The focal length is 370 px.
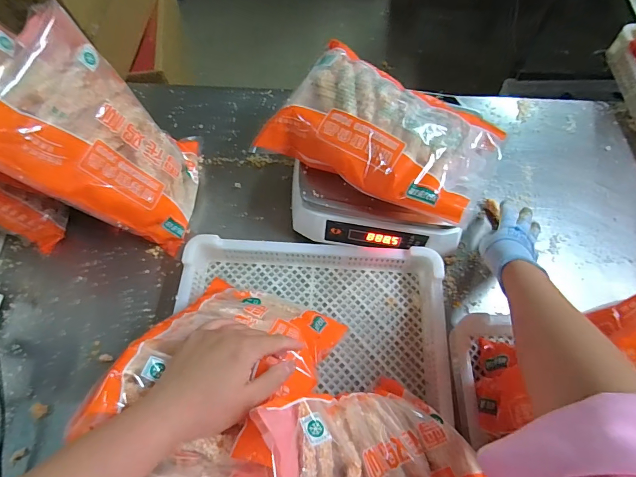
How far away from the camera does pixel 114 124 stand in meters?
0.509

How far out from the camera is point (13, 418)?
0.511m

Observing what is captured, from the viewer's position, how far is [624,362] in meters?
0.302

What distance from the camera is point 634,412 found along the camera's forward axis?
0.795ft

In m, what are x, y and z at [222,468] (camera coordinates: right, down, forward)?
(-0.081, 0.194, 0.316)

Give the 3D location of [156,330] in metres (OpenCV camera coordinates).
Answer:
(-0.185, 0.105, 0.426)

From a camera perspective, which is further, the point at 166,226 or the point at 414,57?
the point at 414,57

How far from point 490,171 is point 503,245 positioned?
9.53 inches

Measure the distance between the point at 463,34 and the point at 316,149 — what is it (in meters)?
1.867

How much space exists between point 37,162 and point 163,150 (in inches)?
6.55

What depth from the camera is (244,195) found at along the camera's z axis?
67.5 cm

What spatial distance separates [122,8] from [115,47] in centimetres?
11.5

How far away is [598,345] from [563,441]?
11.1 cm

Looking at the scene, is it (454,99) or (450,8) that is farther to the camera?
(450,8)

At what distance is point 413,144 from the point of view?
1.648ft

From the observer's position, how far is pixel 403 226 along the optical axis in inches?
22.29

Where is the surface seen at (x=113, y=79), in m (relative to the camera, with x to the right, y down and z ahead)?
(-0.284, -0.221, 0.518)

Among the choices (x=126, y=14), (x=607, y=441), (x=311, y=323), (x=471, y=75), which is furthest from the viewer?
(x=471, y=75)

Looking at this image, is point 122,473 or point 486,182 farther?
point 486,182

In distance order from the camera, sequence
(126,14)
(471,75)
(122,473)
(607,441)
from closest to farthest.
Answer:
(607,441)
(122,473)
(126,14)
(471,75)

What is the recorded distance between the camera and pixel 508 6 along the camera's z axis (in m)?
1.793

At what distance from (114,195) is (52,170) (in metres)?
0.079

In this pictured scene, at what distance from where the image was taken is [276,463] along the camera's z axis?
0.947ft
